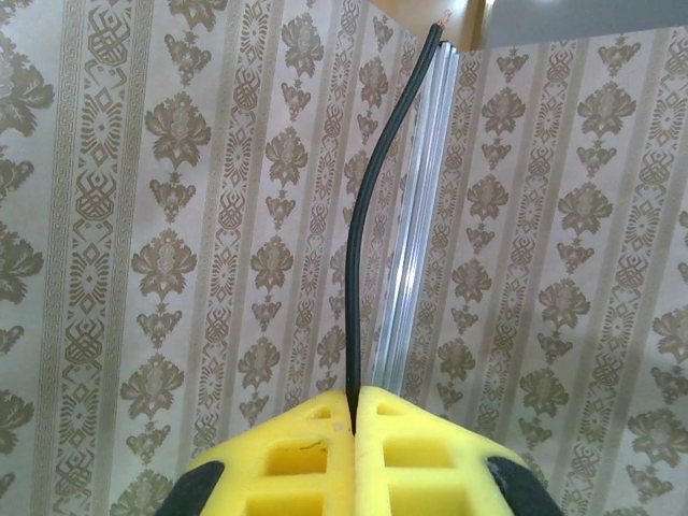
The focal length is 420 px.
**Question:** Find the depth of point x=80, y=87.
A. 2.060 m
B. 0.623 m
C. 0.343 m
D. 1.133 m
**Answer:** C

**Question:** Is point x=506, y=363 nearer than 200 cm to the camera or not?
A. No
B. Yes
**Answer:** B

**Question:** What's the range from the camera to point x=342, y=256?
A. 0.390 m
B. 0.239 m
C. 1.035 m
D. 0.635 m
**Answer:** D

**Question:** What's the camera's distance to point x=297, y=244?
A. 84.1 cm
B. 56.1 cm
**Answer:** B

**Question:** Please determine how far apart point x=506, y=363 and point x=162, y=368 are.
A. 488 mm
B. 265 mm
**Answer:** A

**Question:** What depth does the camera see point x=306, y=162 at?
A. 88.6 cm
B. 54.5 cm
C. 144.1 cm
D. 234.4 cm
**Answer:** B

